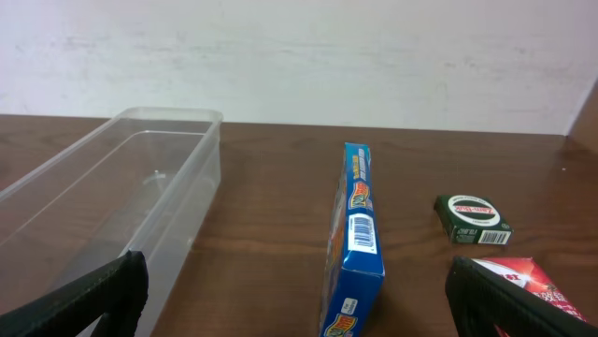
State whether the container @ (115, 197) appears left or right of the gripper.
left
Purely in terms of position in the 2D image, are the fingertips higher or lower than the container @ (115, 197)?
lower
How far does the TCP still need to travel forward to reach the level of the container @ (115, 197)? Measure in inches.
9.6 inches
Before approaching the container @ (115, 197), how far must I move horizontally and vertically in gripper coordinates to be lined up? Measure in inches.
left 8.7 inches, then down 4.5 inches
